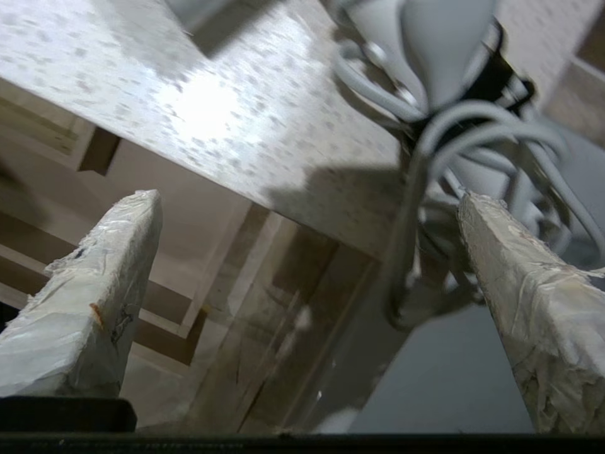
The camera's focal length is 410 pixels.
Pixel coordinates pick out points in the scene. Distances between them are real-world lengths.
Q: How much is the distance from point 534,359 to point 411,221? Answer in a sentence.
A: The distance of point 534,359 from point 411,221 is about 3.1 inches.
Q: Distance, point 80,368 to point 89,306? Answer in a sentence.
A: The actual distance between point 80,368 and point 89,306 is close to 0.5 inches.
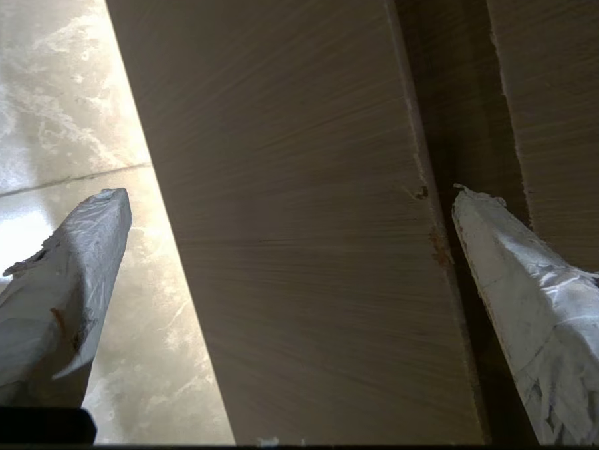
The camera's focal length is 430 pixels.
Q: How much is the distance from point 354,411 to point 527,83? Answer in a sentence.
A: The distance of point 354,411 from point 527,83 is about 7.1 inches.
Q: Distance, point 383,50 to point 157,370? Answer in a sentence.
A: The actual distance between point 383,50 and point 157,370 is close to 19.9 inches.
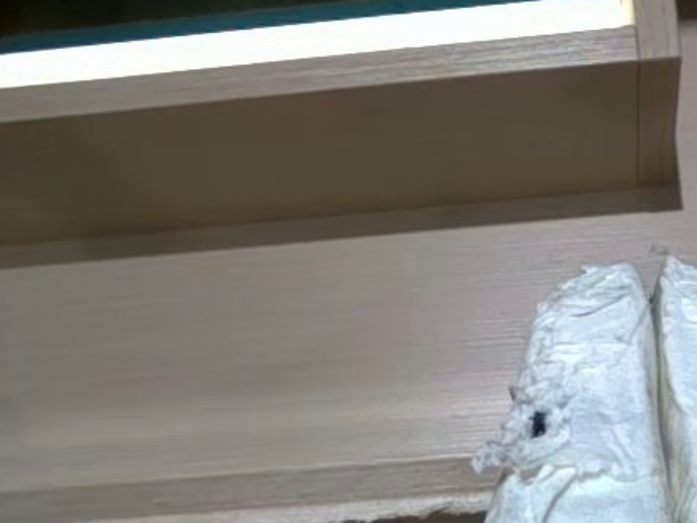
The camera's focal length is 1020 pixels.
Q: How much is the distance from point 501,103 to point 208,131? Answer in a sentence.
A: The distance of point 501,103 from point 208,131 is about 5.3 inches.
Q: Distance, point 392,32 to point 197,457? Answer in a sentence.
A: The actual distance between point 392,32 and point 197,457 is close to 11.5 inches.
